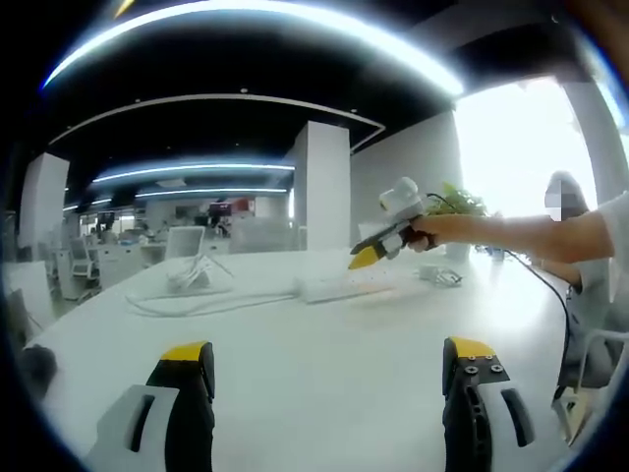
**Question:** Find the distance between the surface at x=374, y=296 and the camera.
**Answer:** Its depth is about 1.2 feet.

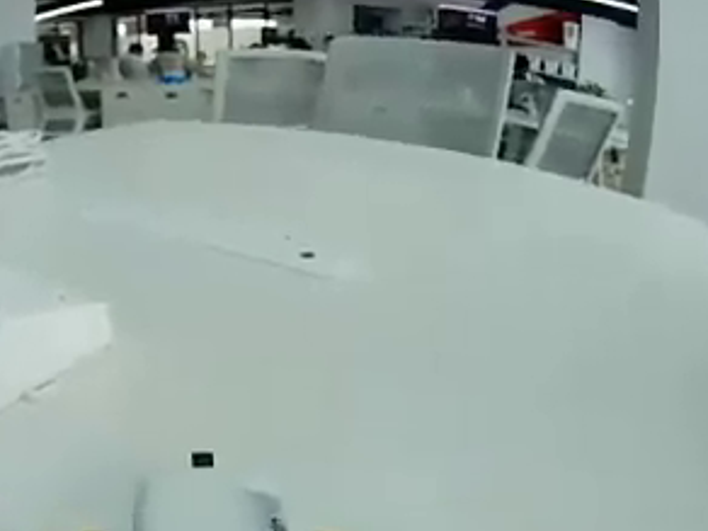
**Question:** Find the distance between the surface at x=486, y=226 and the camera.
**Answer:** Its depth is about 1.5 feet.

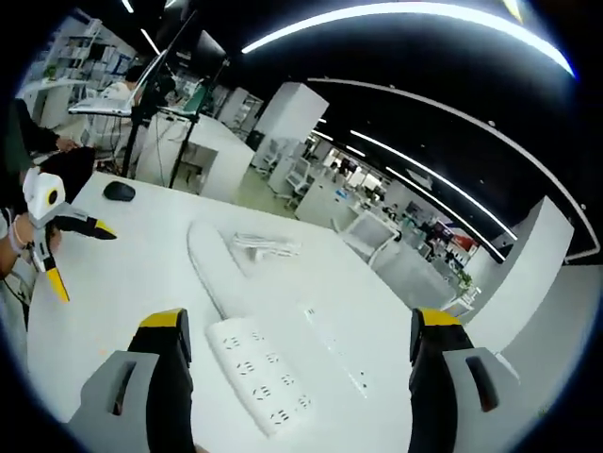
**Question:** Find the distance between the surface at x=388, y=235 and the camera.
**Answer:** Its depth is about 5.6 feet.

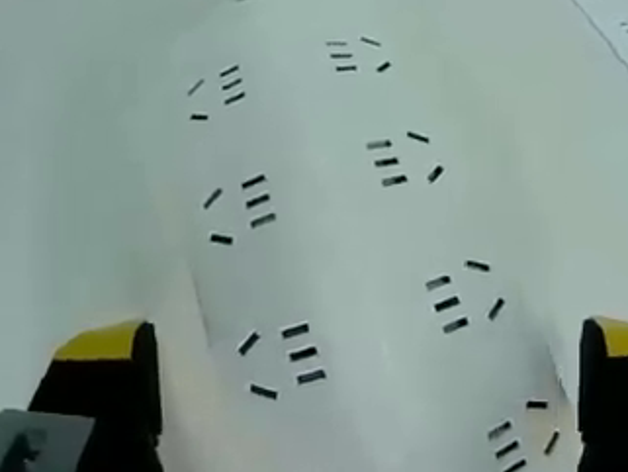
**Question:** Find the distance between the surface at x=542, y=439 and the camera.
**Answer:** Its depth is about 0.3 feet.

